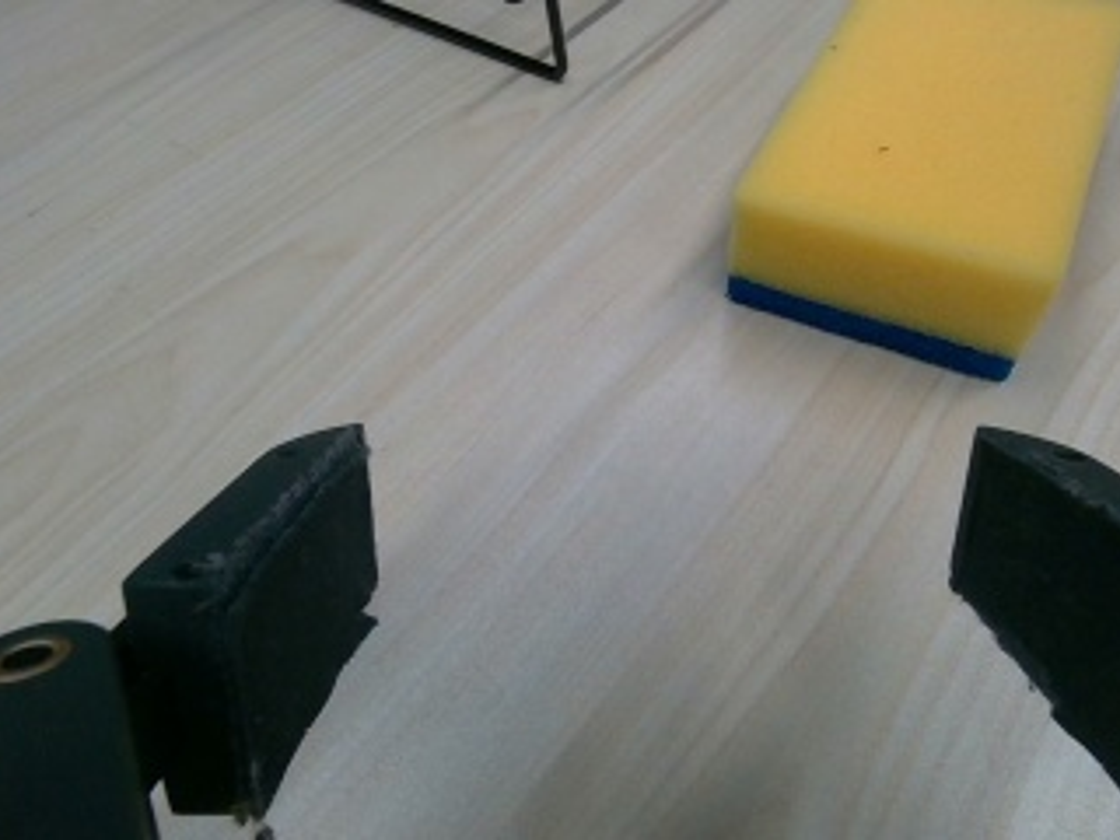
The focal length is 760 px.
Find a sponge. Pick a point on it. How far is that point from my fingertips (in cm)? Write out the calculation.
Where the fingertips would meet: pixel (663, 470), depth ≈ 11.4 cm
Sponge: pixel (932, 166), depth ≈ 16.6 cm
Forward = object depth - fingertip depth = 16.6 - 11.4 = 5.2 cm
Right of the fingertips ≈ 6.4 cm
Down from the fingertips ≈ -6.3 cm
Total distance = √(forward² + right² + down²) = √(5.2² + 6.4² + (-6.3)²) = 10.4 cm
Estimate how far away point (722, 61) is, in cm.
25.6
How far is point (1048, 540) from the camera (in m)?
0.081
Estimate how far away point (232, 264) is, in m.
0.222
